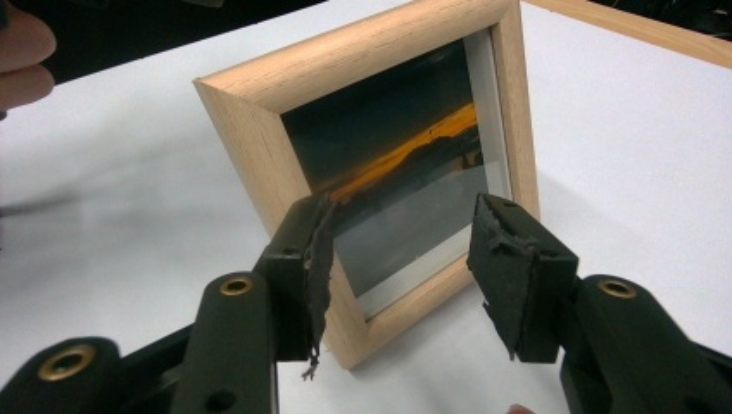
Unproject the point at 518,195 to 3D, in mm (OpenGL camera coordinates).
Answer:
(72, 5, -175)

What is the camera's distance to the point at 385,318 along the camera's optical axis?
0.157 m

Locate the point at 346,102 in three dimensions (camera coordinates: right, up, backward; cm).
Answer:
(-0.7, 3.7, -13.3)

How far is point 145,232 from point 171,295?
54 millimetres

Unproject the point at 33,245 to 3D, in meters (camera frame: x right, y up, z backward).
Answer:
(-0.200, -0.024, -0.224)

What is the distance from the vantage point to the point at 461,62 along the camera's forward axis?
151 mm

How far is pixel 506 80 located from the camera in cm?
15.2

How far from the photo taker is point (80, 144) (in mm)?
291

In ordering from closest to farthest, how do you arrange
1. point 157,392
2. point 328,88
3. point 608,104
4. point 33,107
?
point 157,392 < point 328,88 < point 608,104 < point 33,107

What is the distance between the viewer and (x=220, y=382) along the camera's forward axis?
0.050m

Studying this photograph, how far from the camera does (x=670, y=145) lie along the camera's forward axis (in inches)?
9.45

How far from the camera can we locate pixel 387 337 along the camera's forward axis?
15.8 centimetres

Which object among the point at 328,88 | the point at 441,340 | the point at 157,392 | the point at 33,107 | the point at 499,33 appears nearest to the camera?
the point at 157,392

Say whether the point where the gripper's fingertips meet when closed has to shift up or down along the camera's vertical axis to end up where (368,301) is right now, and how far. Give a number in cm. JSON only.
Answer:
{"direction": "down", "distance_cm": 3.3}

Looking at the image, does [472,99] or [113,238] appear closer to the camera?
[472,99]

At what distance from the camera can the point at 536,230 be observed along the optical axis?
0.260 ft

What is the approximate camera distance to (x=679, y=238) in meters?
0.194

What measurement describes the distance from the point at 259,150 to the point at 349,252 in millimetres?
54

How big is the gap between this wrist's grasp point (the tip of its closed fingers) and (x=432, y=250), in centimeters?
6.2

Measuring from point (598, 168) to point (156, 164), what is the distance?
29.7 centimetres

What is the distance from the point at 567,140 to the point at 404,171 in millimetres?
157

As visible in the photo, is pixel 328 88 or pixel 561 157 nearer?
pixel 328 88

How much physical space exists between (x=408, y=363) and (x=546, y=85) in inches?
9.69

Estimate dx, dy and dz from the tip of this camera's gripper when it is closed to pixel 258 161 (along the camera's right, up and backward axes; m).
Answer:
(-0.044, 0.021, -0.010)

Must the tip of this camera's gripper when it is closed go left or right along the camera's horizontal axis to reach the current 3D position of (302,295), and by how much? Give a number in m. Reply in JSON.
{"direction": "left", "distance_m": 0.021}

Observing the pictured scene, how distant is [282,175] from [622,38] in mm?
373

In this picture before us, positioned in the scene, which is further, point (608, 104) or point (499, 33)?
point (608, 104)
